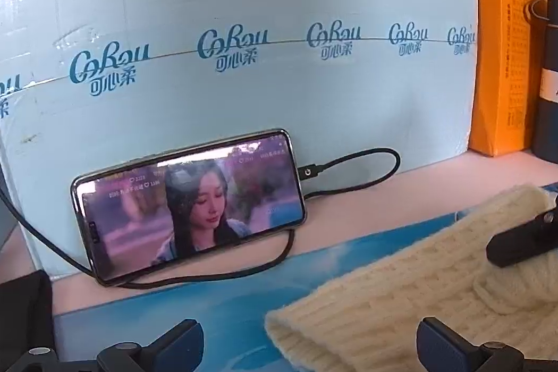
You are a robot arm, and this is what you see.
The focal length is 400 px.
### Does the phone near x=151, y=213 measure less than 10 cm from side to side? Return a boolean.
true

